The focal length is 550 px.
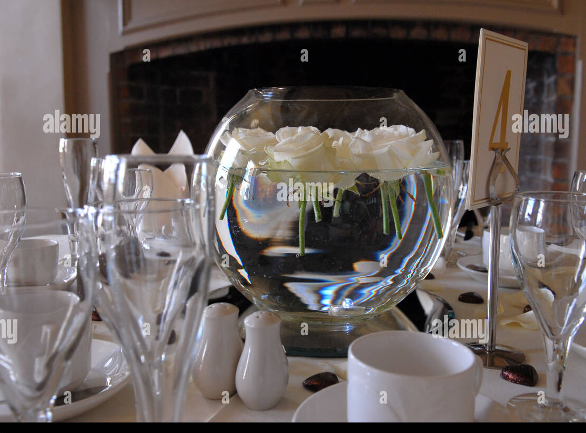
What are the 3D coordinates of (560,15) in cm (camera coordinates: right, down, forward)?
(118, -89, 241)

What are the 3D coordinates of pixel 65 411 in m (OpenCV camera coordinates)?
(-0.19, 0.16, 0.46)

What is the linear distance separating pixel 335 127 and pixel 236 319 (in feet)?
0.84

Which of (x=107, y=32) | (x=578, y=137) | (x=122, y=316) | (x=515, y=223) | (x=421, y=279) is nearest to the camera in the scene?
(x=122, y=316)

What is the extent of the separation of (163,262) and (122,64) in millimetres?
2900

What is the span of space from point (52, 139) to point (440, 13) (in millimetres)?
2114

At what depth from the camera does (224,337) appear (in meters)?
0.53

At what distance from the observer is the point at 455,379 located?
369 millimetres

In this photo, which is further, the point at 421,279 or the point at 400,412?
the point at 421,279

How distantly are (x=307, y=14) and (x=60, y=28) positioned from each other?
4.32ft

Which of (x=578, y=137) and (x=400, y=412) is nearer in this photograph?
(x=400, y=412)

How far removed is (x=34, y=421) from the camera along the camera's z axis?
14.6 inches

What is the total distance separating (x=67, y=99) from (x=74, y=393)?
2797 millimetres

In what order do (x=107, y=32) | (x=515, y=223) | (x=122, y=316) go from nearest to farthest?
1. (x=122, y=316)
2. (x=515, y=223)
3. (x=107, y=32)

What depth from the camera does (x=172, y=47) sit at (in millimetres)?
2942

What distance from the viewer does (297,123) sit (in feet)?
2.12

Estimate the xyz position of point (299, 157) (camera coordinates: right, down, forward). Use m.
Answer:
(0.01, -0.06, 0.56)

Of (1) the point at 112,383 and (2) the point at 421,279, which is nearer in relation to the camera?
(1) the point at 112,383

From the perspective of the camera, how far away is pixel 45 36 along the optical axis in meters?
2.94

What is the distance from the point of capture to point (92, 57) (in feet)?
9.71

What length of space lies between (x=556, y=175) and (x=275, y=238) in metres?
2.33

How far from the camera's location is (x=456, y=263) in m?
1.04

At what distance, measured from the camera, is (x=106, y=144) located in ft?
9.66
